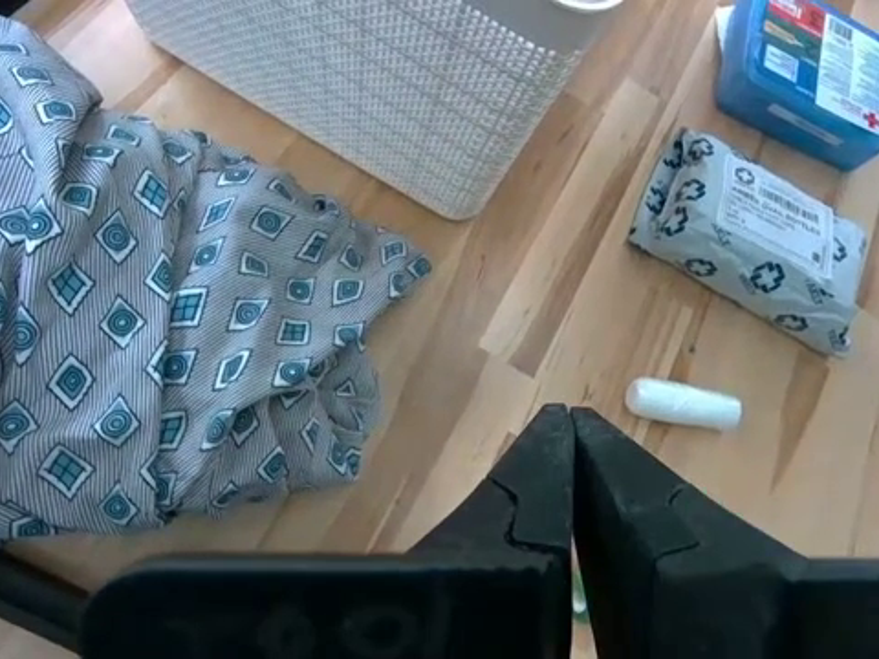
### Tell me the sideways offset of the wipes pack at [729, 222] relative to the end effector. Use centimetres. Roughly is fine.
right: 14 cm

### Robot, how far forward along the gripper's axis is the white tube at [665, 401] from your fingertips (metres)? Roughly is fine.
0.26 m

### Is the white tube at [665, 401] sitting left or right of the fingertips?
right

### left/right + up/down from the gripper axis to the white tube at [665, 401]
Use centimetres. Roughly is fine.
right: 9 cm / down: 12 cm

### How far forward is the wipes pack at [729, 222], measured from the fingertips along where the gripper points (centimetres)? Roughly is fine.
33 cm

